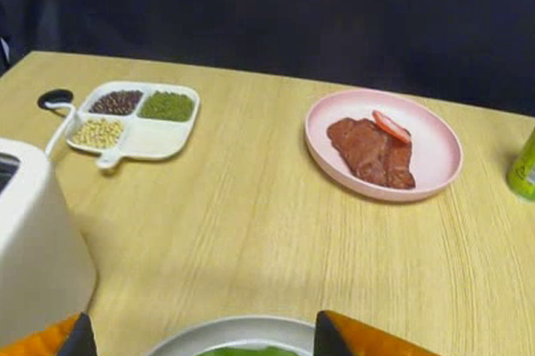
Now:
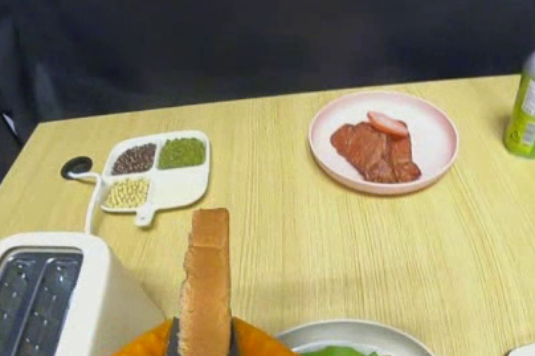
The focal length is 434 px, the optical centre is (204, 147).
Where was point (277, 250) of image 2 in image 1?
[241, 230]
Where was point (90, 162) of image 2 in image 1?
[71, 96]
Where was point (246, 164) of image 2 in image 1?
[233, 133]
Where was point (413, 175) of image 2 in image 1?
[407, 185]
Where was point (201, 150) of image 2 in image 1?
[189, 108]
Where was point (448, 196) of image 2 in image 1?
[437, 216]
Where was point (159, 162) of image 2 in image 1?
[141, 110]
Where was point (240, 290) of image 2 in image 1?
[188, 262]
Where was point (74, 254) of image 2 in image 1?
[9, 165]
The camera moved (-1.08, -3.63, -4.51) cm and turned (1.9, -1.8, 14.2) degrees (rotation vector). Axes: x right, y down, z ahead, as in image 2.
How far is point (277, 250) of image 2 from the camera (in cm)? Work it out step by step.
Same point in image 1: (241, 230)
Lens distortion: too large to triangulate
Depth ≈ 45.1 cm
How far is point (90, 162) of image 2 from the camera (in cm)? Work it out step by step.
Same point in image 1: (71, 96)
Lens distortion: too large to triangulate
Depth ≈ 65.2 cm
